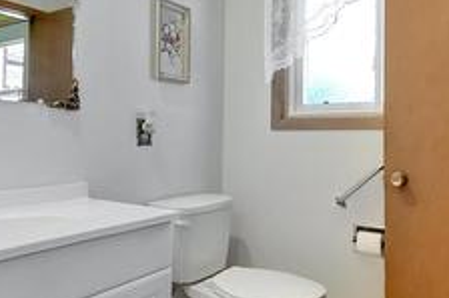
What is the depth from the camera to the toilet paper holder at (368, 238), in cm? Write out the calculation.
Edges: (352, 240), (384, 240)
True span across the line of sight: about 14.4 cm
Span in the image = 384 - 352 = 32 px
Focal length: about 440 px
Depth = focal length * true span / span in the image = 440 * 14.4 / 32 = 198.0 cm
